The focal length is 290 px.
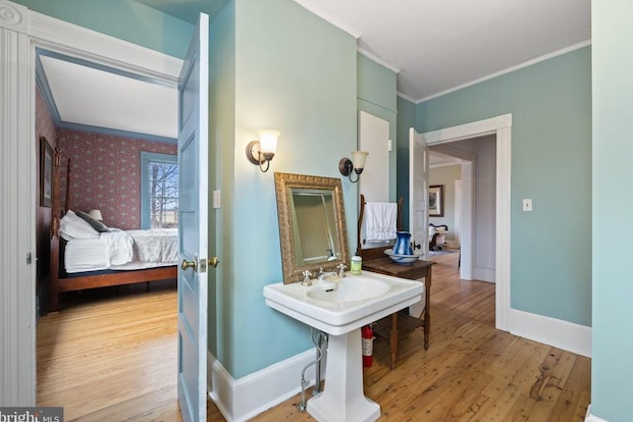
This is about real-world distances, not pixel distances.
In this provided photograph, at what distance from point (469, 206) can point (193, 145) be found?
4699mm

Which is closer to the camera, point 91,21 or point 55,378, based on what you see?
point 91,21

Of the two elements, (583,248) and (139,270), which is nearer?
(583,248)

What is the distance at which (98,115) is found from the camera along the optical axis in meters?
4.39

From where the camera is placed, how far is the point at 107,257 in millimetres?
3571

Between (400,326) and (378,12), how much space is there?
2.34 meters

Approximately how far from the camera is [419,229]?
3.01 metres

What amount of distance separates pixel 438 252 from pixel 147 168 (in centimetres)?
728

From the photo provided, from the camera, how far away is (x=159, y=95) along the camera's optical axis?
3594 millimetres

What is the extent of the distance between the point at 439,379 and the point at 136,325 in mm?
2873

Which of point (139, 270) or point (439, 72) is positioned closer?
point (439, 72)

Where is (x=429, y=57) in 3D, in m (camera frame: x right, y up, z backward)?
(1.02, 1.38, -2.57)

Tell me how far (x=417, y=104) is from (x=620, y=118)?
236 cm

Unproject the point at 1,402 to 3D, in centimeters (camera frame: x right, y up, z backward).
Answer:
(-150, -91, -137)

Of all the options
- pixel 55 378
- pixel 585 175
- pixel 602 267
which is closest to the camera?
pixel 602 267

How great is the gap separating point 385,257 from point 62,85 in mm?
4104

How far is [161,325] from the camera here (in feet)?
9.70

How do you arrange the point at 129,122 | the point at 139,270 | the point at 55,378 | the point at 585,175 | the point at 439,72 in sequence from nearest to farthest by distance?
1. the point at 55,378
2. the point at 585,175
3. the point at 439,72
4. the point at 139,270
5. the point at 129,122

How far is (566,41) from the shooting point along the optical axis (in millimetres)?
2333

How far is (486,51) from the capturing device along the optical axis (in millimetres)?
2479

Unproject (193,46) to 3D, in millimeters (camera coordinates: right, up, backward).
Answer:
(-599, 800, -1402)

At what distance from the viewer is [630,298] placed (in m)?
1.34

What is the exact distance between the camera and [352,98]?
7.18ft
